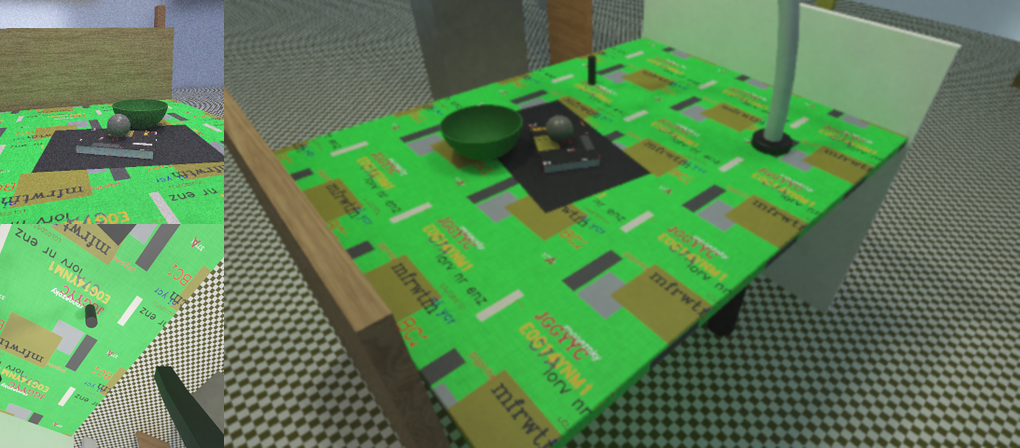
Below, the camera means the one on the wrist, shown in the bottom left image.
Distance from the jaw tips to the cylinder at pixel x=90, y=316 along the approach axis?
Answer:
21 centimeters ahead.
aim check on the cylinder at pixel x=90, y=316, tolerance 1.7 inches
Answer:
no
